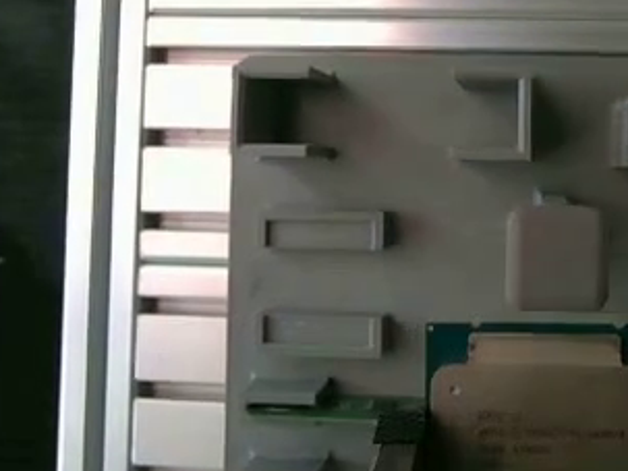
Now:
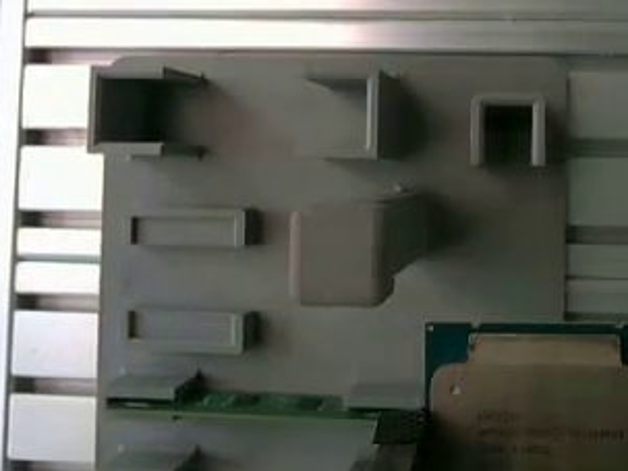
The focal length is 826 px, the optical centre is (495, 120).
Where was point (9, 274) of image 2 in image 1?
[132, 277]
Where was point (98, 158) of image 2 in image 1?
[226, 160]
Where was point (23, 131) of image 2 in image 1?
[145, 131]
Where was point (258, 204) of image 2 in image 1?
[394, 206]
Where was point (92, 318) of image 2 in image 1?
[220, 322]
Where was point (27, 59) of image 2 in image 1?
[149, 58]
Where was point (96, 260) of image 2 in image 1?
[224, 263]
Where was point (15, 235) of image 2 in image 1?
[138, 237]
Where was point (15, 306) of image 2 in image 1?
[138, 309]
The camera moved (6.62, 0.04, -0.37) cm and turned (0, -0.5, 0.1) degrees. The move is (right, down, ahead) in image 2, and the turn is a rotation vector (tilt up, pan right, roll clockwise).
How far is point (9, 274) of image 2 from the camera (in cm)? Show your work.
Match in image 1: (132, 277)
Lens distortion: too large to triangulate
Estimated depth ≈ 39.7 cm
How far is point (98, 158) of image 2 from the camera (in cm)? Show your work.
Match in image 1: (226, 160)
Lens distortion: small
Without the rotation = (226, 160) rotated by (0, 0.5, -0.1) degrees = (234, 160)
Parallax in x = 234 - 98 = 136 px
Pixels from centre = 234 - 495 = -261 px
Depth = (focal length * move right - pixels from centre * move ahead) / parallax = (826 * 6.62 - (-261) * (-0.37)) / 136 = (5468.12 - 96.57) / 136 = 5371.55 / 136 = 39.5 cm
